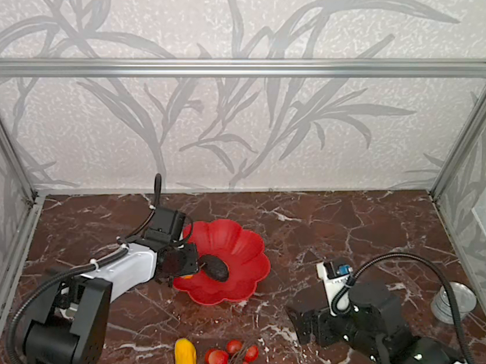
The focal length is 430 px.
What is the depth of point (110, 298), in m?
0.56
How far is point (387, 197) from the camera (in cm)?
123.9
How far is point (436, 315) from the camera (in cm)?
97.8
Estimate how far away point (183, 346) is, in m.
0.90
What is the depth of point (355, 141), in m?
1.16
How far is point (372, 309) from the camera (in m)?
0.60
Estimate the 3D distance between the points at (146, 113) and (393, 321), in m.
0.77
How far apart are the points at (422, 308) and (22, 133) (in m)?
1.08
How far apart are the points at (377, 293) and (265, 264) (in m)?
0.42
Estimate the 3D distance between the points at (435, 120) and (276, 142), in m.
0.41
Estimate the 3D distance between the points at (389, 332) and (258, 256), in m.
0.48
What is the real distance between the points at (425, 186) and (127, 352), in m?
0.96
